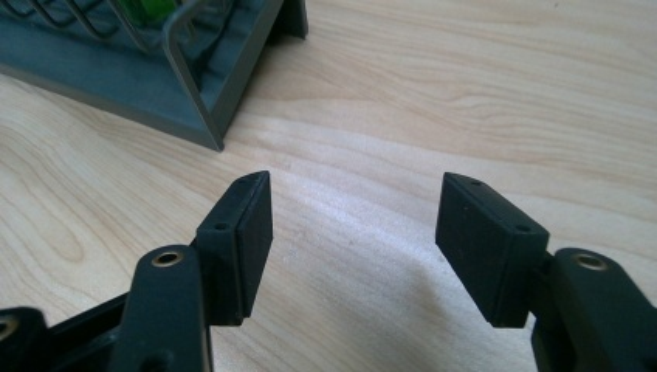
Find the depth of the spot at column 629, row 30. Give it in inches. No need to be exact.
7 inches, roughly.
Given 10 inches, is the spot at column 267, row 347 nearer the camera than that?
yes
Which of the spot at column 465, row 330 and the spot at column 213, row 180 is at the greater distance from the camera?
That would be the spot at column 213, row 180.
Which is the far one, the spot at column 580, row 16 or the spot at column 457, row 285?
My answer is the spot at column 580, row 16.
